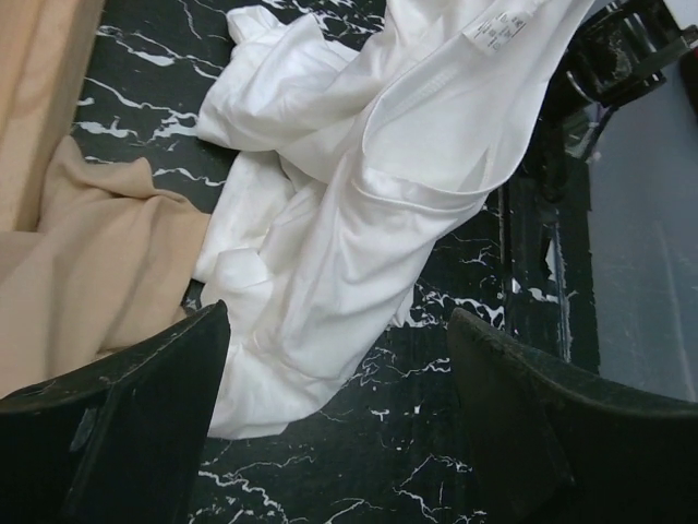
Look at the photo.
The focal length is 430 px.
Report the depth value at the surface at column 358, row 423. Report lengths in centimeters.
around 32.5 centimeters
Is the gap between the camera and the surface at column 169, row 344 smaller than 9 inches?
yes
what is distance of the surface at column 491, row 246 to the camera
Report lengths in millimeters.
around 423 millimeters
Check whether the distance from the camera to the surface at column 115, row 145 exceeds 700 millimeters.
no
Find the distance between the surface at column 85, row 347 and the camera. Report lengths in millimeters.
around 189 millimeters
